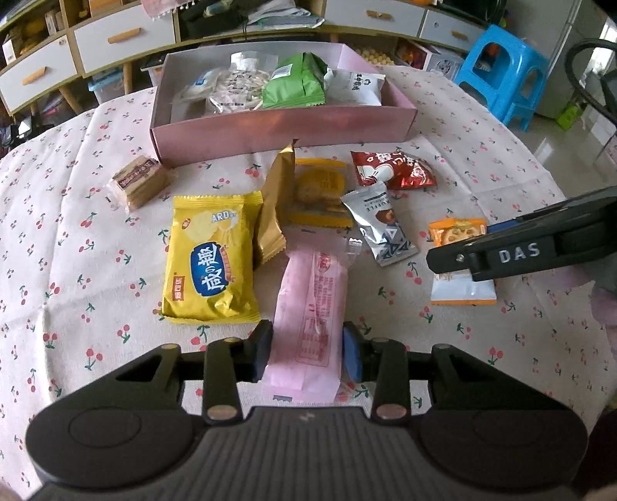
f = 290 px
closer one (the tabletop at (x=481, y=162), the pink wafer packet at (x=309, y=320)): The pink wafer packet
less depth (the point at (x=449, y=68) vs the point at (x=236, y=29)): The point at (x=236, y=29)
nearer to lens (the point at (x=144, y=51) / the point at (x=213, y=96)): The point at (x=213, y=96)
